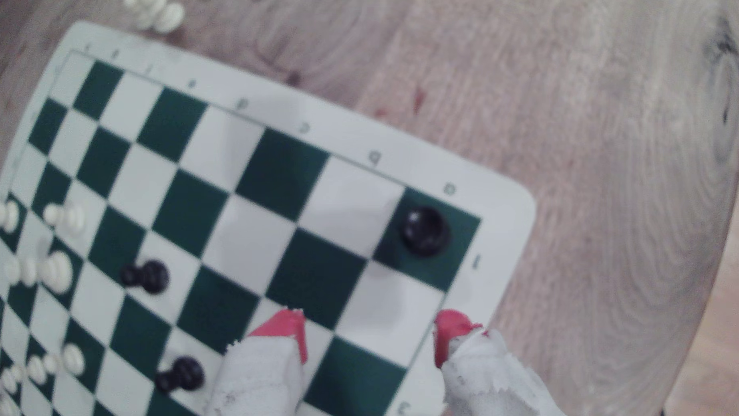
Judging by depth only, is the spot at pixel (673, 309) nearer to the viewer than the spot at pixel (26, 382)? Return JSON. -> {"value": true}
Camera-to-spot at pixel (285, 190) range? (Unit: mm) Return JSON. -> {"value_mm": 232}
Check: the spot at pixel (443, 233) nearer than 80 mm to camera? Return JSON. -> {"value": false}
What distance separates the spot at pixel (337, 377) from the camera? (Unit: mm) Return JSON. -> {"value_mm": 214}
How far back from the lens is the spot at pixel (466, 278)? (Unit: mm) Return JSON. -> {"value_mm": 213}
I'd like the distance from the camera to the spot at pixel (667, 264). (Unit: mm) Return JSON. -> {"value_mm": 201}
